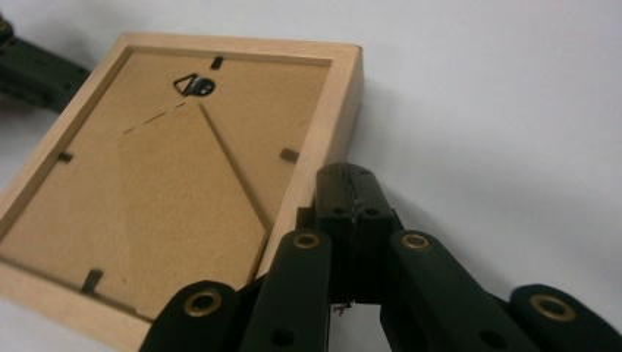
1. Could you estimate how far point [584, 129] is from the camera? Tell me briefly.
Point [584, 129] sits 127 millimeters from the camera.
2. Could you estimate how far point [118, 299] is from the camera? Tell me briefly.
Point [118, 299] sits 101 millimeters from the camera.
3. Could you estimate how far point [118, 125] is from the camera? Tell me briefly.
Point [118, 125] sits 129 millimeters from the camera.
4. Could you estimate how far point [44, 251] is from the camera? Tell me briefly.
Point [44, 251] sits 112 millimeters from the camera.
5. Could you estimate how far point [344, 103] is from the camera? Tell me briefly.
Point [344, 103] sits 116 millimeters from the camera.
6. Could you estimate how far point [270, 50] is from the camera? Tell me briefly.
Point [270, 50] sits 133 millimeters from the camera.
